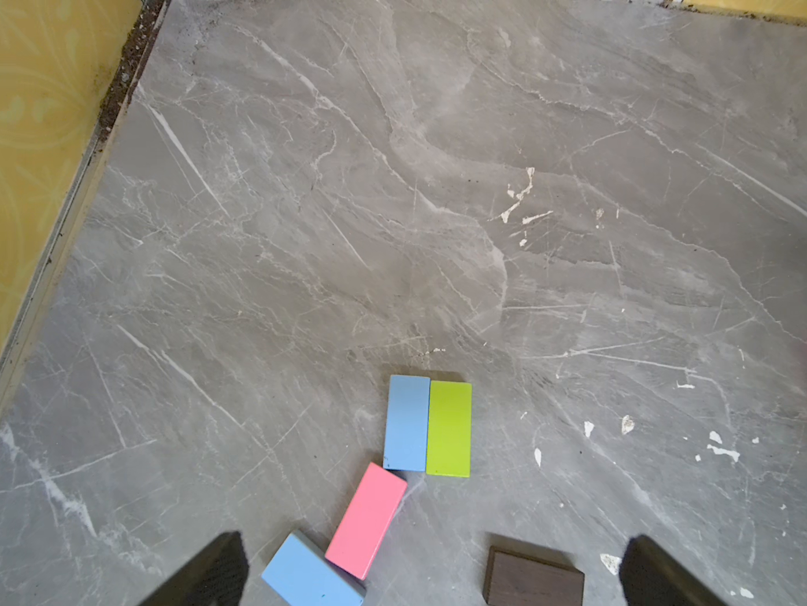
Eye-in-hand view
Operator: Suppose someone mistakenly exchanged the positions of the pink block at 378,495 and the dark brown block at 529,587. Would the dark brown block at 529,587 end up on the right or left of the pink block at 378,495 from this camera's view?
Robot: Left.
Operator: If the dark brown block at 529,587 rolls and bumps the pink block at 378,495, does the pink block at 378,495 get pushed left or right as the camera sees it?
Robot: Left.
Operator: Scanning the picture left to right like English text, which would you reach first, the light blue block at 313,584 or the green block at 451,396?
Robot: The light blue block.
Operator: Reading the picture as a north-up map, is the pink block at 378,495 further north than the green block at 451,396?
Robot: No.
